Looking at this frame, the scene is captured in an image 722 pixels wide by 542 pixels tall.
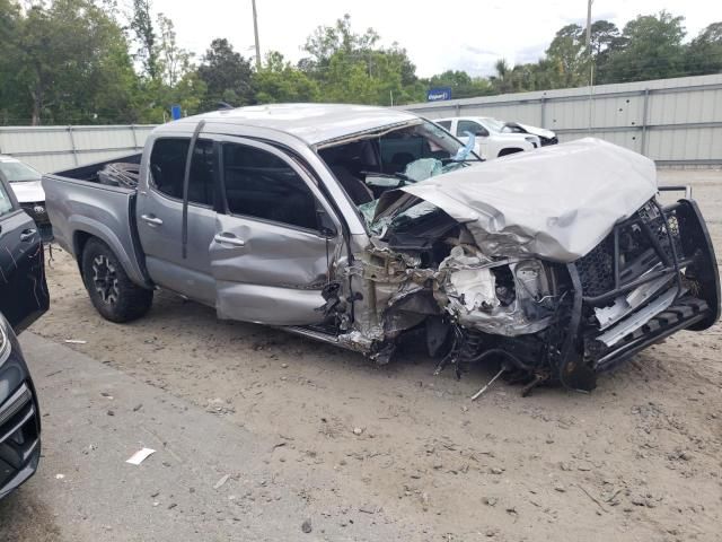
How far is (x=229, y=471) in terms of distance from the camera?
332 cm

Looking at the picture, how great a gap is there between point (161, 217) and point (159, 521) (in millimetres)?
2825

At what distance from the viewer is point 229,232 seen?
4516 millimetres

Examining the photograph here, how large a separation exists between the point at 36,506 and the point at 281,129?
9.34ft

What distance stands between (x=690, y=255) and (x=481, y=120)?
12837mm

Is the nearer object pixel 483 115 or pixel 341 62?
pixel 483 115

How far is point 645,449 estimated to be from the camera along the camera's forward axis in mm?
3264

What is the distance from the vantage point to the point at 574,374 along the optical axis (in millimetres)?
3570

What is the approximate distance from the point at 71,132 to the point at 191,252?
18.1 meters

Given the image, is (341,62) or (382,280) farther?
(341,62)

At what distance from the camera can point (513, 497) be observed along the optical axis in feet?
9.75

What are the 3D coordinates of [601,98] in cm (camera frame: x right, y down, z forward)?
(779, -556, 1938)

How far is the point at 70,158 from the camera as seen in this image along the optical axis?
20.4m

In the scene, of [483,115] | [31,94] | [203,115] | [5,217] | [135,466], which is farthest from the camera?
[31,94]

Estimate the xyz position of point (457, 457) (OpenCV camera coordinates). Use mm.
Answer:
(535, 1036, 3324)

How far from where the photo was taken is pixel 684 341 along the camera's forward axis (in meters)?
4.61

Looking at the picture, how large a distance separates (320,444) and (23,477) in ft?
5.07

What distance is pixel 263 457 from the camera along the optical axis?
136 inches

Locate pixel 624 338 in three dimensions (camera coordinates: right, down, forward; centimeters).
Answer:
(158, 40, 360)

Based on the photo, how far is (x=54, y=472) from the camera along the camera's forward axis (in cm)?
342

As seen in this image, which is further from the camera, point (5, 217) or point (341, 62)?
point (341, 62)

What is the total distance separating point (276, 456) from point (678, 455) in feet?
7.20

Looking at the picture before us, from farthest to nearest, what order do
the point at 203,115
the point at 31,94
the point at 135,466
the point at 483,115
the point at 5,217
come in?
the point at 31,94, the point at 483,115, the point at 203,115, the point at 5,217, the point at 135,466
